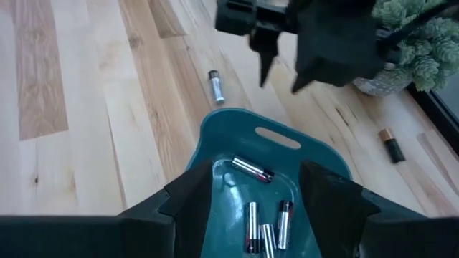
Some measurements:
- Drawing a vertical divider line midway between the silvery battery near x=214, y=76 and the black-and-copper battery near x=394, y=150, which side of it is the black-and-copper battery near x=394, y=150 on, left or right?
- Right.
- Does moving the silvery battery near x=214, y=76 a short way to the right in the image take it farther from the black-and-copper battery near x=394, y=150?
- No.
